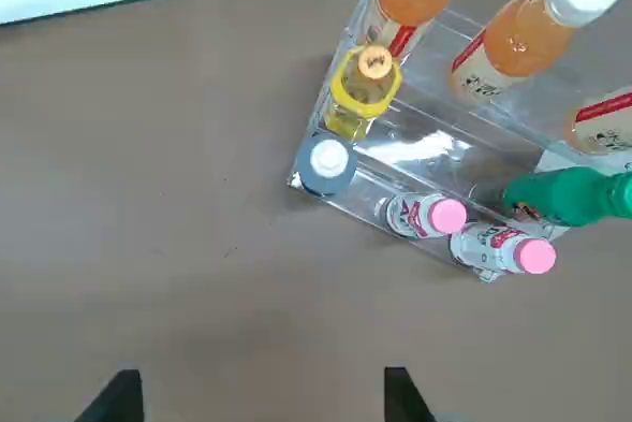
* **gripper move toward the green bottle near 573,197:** right by 11.7 inches, then up by 2.1 inches, then forward by 10.8 inches
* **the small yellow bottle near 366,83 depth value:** 14.1 inches
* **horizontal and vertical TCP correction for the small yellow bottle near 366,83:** right by 2.9 inches, then up by 6.0 inches
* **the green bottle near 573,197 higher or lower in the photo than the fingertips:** higher
